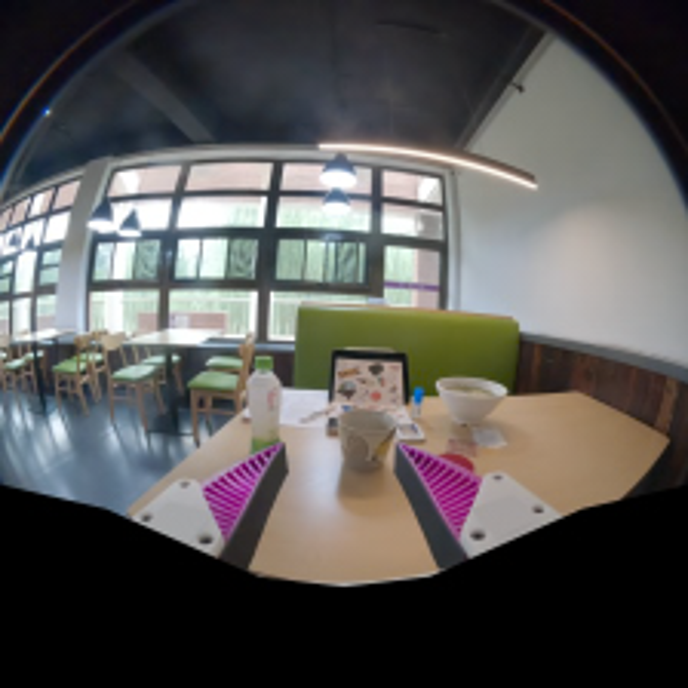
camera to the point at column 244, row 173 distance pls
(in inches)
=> 113.6 inches
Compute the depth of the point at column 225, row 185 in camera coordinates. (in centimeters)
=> 285.7 centimeters
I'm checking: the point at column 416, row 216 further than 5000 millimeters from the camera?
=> No
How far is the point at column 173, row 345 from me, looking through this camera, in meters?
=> 1.711 meters
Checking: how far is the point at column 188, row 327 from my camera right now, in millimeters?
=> 3078 millimeters
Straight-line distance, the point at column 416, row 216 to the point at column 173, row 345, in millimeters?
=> 3260 millimeters
